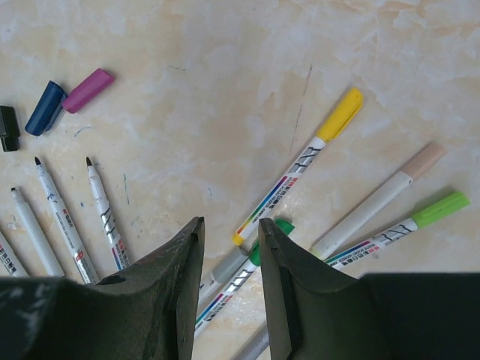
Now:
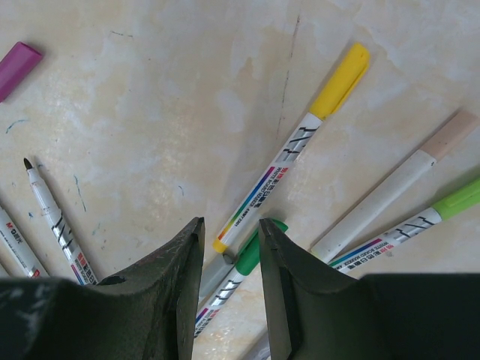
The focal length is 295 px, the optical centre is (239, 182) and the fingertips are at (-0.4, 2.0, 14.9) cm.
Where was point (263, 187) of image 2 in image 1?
[277, 192]
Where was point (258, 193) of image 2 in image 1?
[272, 197]
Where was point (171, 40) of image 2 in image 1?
[214, 75]
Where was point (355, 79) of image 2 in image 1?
[351, 114]
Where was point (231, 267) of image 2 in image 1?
[246, 258]
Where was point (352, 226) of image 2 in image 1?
[346, 229]
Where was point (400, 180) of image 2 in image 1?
[385, 194]
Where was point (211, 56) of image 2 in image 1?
[243, 89]
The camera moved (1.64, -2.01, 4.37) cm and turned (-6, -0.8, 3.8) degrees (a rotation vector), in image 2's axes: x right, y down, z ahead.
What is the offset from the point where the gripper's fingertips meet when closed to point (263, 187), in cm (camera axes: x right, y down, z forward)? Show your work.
Match in image 1: (277, 192)
Lens distortion: small
Corrected for the turn = (277, 192) rotated by (6, 0.8, -3.8) degrees = (281, 158)
Shift in y = 158 - 187 = -29 px
Pixels from centre = 158 - 182 = -24 px
Depth = (focal length * move down - pixels from centre * move ahead) / shift = (295 * (-2.01) - (-24) * 4.37) / (-29) = (-592.95 - (-104.88)) / (-29) = -488.07 / (-29) = 16.8 cm
Right of the camera = (x - centre x) * depth / focal length = (263 - 239) * 16.8 / 295 = 1.4 cm
Down from the camera = (y - centre y) * depth / focal length = (187 - 182) * 16.8 / 295 = 0.3 cm
Offset = (right, down, depth) - fingertips = (1.4, 0.3, 16.8) - (-0.4, 2.0, 14.9) = (1.8, -1.7, 1.9) cm
Is that point where the fingertips would close? no
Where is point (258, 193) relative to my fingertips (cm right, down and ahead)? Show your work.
Match in image 1: (272, 197)
Lens distortion: small
Corrected for the turn = (272, 197) rotated by (6, 0.8, -3.8) degrees = (276, 164)
Shift in y = 164 - 193 = -29 px
Pixels from centre = 164 - 182 = -18 px
Depth = (focal length * move down - pixels from centre * move ahead) / shift = (295 * (-2.01) - (-18) * 4.37) / (-29) = (-592.95 - (-78.66)) / (-29) = -514.29 / (-29) = 17.7 cm
Right of the camera = (x - centre x) * depth / focal length = (258 - 239) * 17.7 / 295 = 1.1 cm
Down from the camera = (y - centre y) * depth / focal length = (193 - 182) * 17.7 / 295 = 0.7 cm
Offset = (right, down, depth) - fingertips = (1.1, 0.7, 17.7) - (-0.4, 2.0, 14.9) = (1.5, -1.3, 2.8) cm
Is that point where the fingertips would close? no
